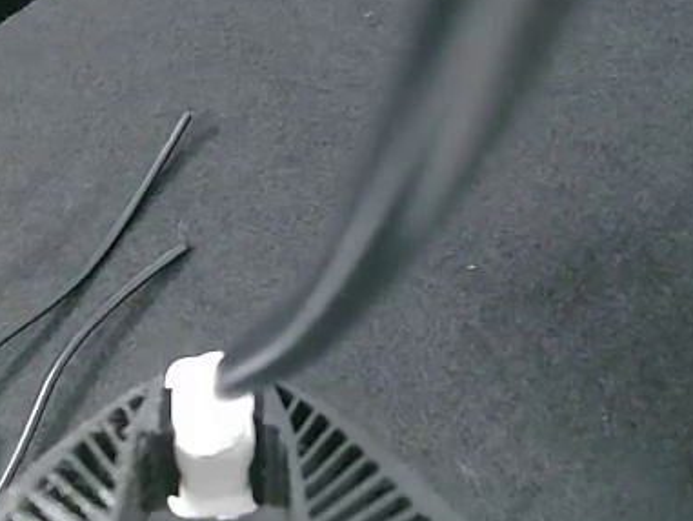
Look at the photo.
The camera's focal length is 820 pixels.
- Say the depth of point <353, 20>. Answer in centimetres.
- The camera is 30 centimetres from point <353, 20>.
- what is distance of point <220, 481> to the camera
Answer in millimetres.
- It's about 123 millimetres away.
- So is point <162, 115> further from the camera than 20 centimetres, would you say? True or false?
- true
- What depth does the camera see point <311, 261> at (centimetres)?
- Maybe 26 centimetres.
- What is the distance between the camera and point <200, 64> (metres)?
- Somewhere near 0.32 metres.
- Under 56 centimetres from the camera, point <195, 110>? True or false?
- true
